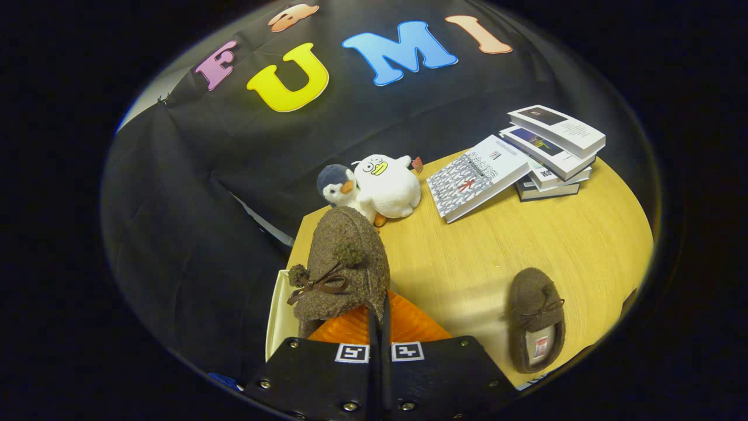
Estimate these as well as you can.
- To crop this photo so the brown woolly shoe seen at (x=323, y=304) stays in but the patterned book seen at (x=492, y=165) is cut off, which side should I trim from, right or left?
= right
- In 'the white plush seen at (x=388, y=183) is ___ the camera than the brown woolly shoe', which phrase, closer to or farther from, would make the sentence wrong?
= closer to
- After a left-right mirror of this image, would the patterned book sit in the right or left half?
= left
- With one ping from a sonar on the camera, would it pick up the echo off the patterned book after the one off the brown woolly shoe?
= yes
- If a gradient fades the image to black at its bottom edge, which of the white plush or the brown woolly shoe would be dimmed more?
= the brown woolly shoe
